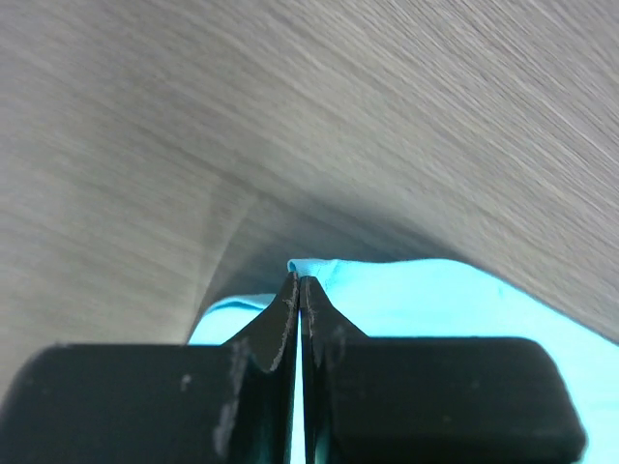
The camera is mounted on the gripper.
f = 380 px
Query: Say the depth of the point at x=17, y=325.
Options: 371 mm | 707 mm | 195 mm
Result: 195 mm
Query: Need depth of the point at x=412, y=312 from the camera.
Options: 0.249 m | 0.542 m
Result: 0.249 m
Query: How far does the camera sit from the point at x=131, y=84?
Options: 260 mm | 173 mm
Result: 173 mm
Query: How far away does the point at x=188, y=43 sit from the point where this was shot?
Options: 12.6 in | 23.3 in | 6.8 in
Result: 6.8 in
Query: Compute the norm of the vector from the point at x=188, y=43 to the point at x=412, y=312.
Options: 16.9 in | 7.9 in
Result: 7.9 in
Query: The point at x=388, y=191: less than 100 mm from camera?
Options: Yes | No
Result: No
